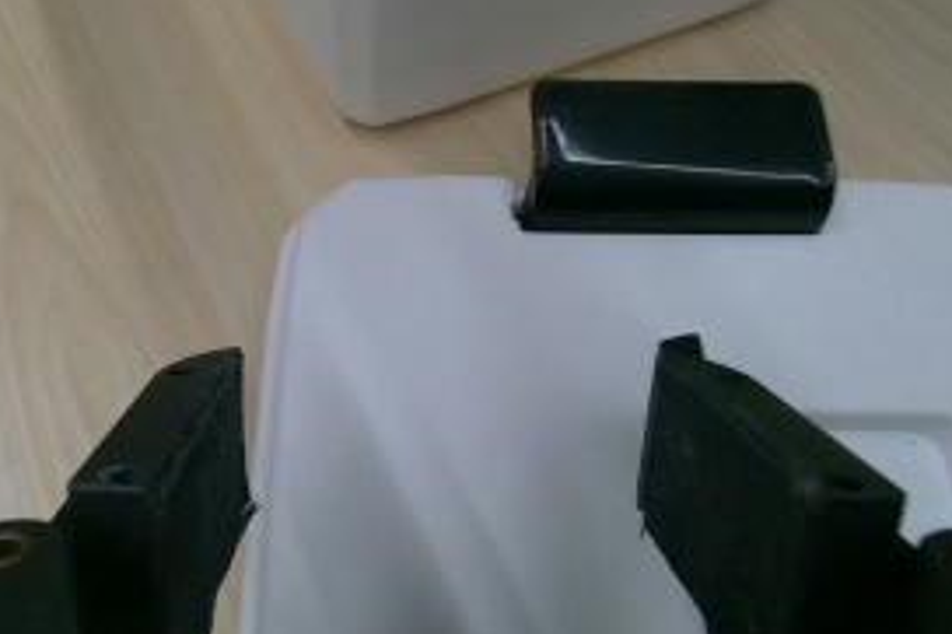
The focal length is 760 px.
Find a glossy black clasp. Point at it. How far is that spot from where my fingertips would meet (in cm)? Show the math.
Where the fingertips would meet: at (430, 390), depth ~ 11.2 cm
Glossy black clasp: at (677, 155), depth ~ 16.7 cm
Forward = object depth - fingertip depth = 16.7 - 11.2 = 5.5 cm
Right of the fingertips ~ 5.9 cm
Down from the fingertips ~ -4.8 cm
Total distance = sqrt(forward**2 + right**2 + down**2) = sqrt(5.5**2 + 5.9**2 + (-4.8)**2) = 9.4 cm
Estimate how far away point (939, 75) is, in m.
0.237
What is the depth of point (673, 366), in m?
0.095
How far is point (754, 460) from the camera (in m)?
0.078
